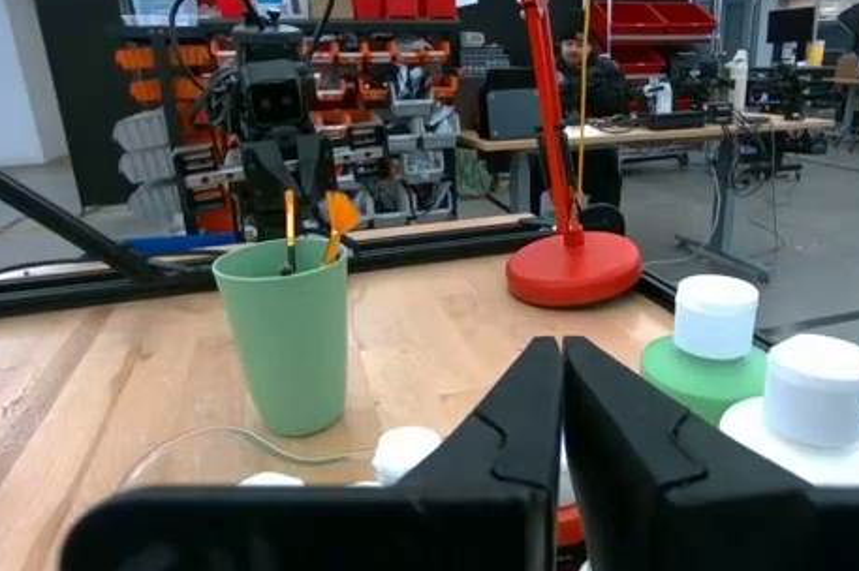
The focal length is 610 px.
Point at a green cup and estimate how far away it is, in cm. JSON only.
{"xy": [288, 310], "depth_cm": 38.2}
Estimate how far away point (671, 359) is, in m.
0.220
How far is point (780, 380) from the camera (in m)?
0.165
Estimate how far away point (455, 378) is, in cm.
48.8
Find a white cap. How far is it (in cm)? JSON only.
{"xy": [822, 372], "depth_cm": 16.1}
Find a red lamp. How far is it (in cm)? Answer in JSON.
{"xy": [576, 269], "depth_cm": 62.8}
